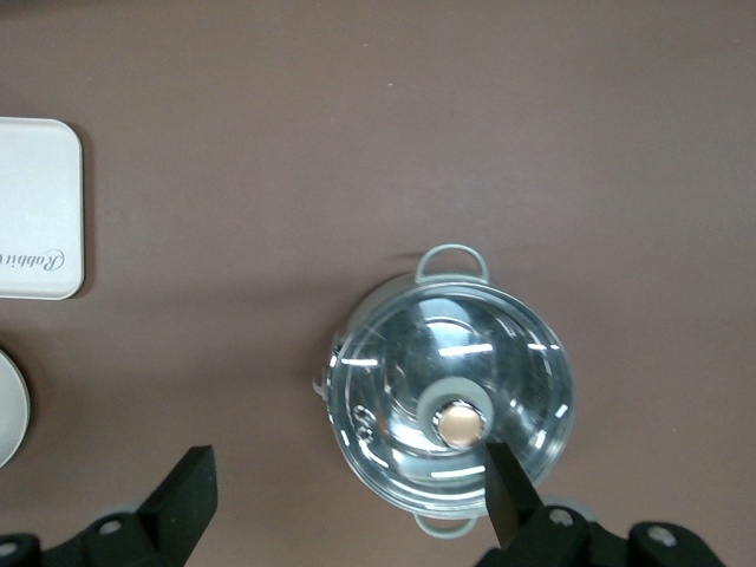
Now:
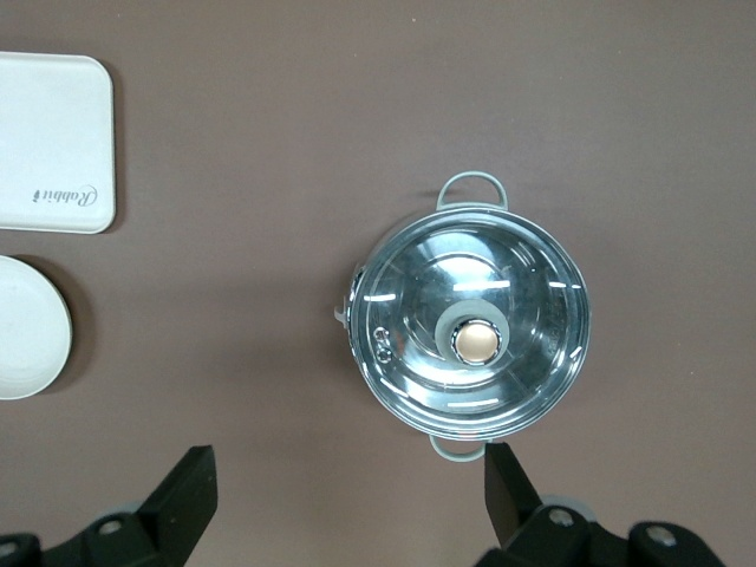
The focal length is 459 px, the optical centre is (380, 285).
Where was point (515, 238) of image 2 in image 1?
[497, 310]
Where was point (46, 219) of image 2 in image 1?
[9, 285]
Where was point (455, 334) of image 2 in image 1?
[437, 415]
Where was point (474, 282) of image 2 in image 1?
[455, 347]
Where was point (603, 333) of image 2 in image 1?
[585, 393]
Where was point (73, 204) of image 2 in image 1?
[39, 269]
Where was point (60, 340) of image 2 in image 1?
[16, 413]
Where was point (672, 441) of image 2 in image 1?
[658, 499]
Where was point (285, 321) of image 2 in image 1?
[262, 387]
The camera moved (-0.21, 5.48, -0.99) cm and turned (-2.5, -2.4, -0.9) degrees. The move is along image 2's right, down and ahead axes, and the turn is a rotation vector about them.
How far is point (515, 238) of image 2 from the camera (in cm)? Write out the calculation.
In image 1: (497, 310)
Lens distortion: small
With the camera's turn undone = (497, 310) rotated by (2.5, 2.4, 0.9) degrees = (517, 292)
Disparity in y = 292 - 238 = 54 px
Pixels from centre = 292 - 285 = 7 px
Depth = (focal length * move down - pixels from centre * move ahead) / disparity = (459 * 5.48 - 7 * (-0.99)) / 54 = (2515.32 - (-6.93)) / 54 = 2522.25 / 54 = 46.7 cm
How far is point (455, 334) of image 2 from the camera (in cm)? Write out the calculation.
In image 1: (437, 415)
Lens distortion: small
With the camera's turn undone = (437, 415) rotated by (2.5, 2.4, 0.9) degrees = (454, 395)
Disparity in y = 395 - 334 = 61 px
Pixels from centre = 395 - 285 = 110 px
Depth = (focal length * move down - pixels from centre * move ahead) / disparity = (459 * 5.48 - 110 * (-0.99)) / 61 = (2515.32 - (-108.9)) / 61 = 2624.22 / 61 = 43.0 cm
